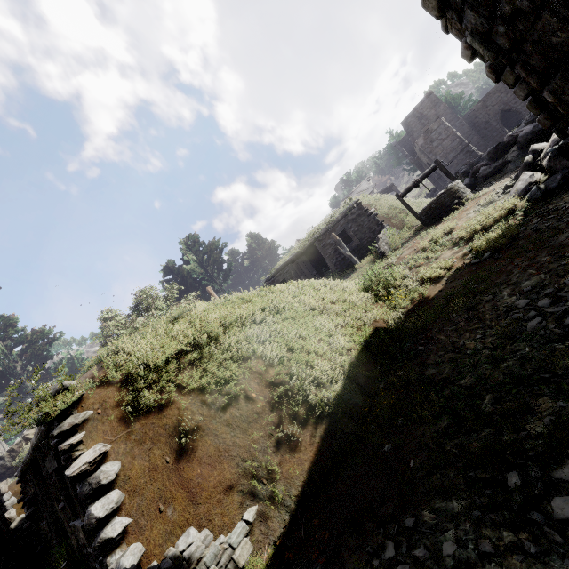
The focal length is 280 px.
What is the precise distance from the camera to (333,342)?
224 inches

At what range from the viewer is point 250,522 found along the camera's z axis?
10.9ft

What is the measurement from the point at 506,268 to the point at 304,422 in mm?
4555

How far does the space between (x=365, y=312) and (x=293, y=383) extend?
11.0 ft

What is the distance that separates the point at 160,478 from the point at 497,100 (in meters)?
41.2

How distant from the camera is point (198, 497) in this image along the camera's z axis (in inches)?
136

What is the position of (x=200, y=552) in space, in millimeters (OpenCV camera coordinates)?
(-874, 2790, 2961)

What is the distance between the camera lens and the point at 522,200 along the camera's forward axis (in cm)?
719

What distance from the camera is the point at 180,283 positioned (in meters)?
34.8

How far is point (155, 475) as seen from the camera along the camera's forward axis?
11.4 ft

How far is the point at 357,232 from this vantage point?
15.6 metres

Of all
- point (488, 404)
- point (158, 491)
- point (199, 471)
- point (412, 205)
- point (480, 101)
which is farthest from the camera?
point (480, 101)

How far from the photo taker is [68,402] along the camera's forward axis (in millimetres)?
3328

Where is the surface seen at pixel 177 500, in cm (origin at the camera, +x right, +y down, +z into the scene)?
(-128, 259, 341)

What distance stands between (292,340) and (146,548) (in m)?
3.36

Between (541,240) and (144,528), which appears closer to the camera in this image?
(144,528)

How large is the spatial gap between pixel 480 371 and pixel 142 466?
4.34 m

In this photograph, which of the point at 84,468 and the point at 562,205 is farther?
the point at 562,205

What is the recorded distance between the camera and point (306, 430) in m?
4.13

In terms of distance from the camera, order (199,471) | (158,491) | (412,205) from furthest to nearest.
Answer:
(412,205) > (199,471) > (158,491)

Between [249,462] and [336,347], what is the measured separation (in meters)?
2.56

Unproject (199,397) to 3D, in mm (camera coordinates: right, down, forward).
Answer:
(-1273, 1700, 4266)

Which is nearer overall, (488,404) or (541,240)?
(488,404)
